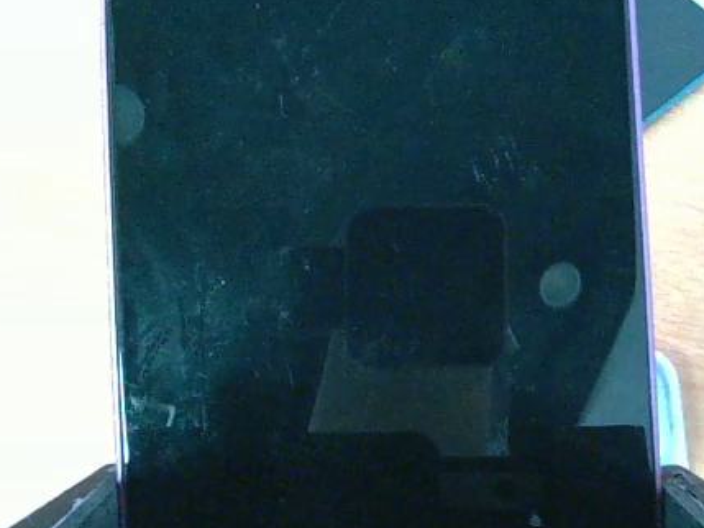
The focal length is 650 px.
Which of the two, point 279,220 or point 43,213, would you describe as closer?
point 279,220

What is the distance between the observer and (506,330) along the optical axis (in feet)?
0.267

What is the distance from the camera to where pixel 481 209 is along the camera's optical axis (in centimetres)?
8.2

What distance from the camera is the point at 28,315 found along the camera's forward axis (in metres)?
0.345

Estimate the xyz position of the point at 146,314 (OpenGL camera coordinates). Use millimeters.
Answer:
(-26, -6, -84)

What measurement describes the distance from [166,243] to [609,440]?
6.2cm

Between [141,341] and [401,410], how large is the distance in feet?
0.112

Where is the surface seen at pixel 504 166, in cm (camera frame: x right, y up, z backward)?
(2.0, 1.3, -8.2)

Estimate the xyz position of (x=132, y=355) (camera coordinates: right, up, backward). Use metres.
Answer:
(-0.028, -0.012, -0.083)

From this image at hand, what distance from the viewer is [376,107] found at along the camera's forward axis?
8.4 centimetres

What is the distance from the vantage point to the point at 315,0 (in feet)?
0.279

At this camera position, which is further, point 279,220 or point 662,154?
point 662,154

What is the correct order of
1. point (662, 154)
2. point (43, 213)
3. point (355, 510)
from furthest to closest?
1. point (43, 213)
2. point (662, 154)
3. point (355, 510)

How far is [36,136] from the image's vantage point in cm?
38.7

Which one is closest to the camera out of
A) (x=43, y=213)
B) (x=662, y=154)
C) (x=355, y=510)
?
(x=355, y=510)

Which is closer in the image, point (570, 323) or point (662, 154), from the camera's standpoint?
point (570, 323)

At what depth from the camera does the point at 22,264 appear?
1.174ft

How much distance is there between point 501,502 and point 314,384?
0.028 meters

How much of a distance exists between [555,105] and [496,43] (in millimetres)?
11

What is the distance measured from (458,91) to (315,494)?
2.15 inches

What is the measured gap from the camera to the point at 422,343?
0.269ft

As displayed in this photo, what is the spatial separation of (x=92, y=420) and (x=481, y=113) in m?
0.285

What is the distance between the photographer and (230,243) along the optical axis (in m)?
0.084
